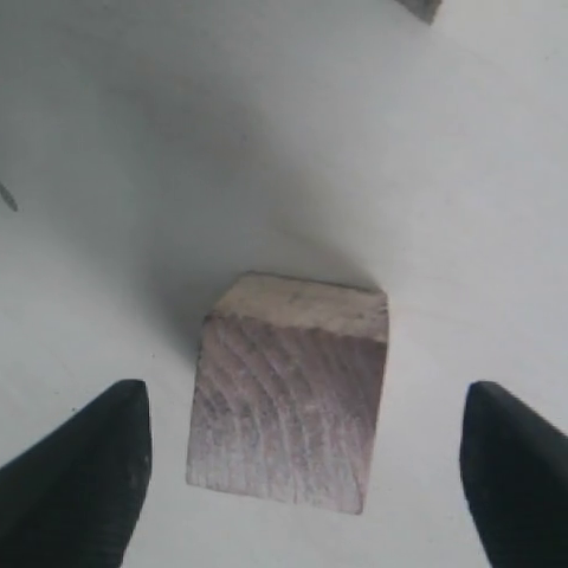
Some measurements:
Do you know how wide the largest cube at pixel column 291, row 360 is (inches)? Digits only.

1.5

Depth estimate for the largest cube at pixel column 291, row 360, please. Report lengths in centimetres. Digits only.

11.9

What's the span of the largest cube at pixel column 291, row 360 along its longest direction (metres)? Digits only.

0.054

